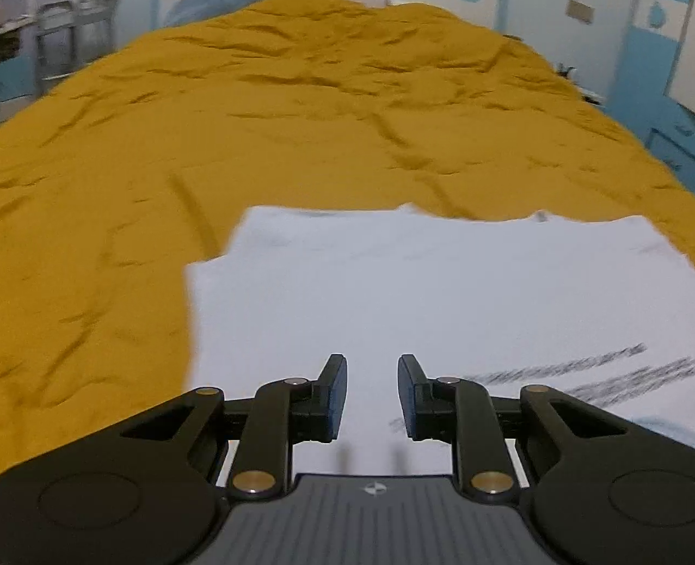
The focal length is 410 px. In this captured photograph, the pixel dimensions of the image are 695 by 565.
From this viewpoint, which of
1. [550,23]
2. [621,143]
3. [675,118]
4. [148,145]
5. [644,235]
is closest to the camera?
[644,235]

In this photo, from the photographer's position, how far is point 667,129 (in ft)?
4.389

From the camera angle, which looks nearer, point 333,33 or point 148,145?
point 148,145

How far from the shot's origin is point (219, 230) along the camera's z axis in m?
0.364

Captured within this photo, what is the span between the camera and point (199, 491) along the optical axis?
56 mm

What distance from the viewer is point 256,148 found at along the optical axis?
0.520 m

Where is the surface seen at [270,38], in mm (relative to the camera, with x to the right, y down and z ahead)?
(-244, -728, 1037)

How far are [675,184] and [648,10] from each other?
5.170 feet

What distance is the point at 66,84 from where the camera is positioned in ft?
2.185

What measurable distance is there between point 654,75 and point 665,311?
189.2 cm

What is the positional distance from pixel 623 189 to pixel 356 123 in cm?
45.3

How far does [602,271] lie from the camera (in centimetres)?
34.5

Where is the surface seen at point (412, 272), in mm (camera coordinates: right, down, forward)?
(54, -8, 331)

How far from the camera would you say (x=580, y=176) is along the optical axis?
21.21 inches

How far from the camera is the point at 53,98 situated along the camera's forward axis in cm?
62.7

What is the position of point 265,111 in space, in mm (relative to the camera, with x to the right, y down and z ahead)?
(-146, -297, 651)

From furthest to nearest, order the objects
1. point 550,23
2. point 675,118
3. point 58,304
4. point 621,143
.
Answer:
point 550,23 > point 675,118 > point 621,143 > point 58,304

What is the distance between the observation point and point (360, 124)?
617 mm

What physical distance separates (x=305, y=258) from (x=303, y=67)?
771mm

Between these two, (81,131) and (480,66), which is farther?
(480,66)

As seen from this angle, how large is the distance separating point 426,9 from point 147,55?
100.9cm

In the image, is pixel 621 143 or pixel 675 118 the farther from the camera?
pixel 675 118

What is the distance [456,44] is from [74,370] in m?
1.320
